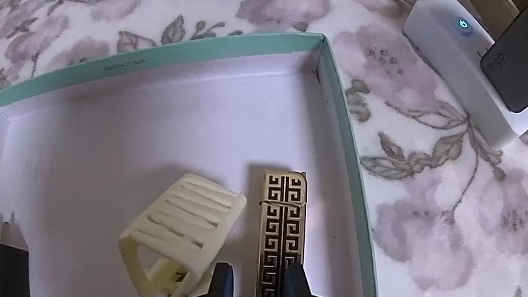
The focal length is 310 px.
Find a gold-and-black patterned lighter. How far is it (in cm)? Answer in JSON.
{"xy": [279, 254], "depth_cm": 13.1}
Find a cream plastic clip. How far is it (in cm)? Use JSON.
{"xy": [181, 233], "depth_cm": 11.6}
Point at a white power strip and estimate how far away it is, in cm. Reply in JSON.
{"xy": [467, 67], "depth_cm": 15.3}
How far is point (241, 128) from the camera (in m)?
0.166
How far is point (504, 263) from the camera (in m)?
0.143
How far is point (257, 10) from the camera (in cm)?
19.3
